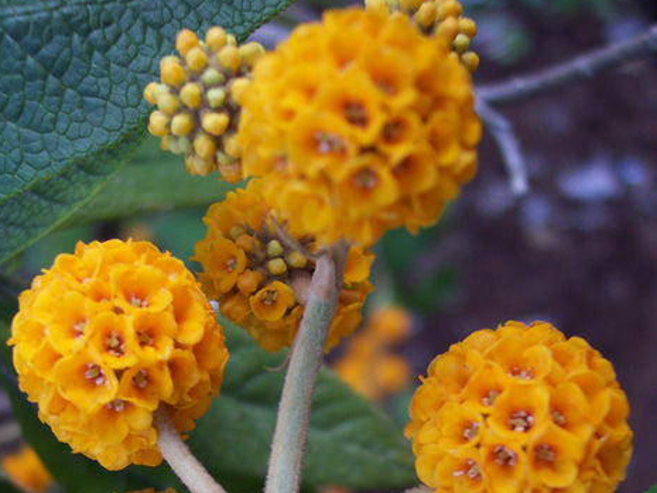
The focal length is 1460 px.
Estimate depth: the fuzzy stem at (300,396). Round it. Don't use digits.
Twelve centimetres
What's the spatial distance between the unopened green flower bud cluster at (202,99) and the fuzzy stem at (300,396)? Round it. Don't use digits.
Three centimetres
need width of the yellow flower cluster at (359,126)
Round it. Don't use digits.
Two centimetres
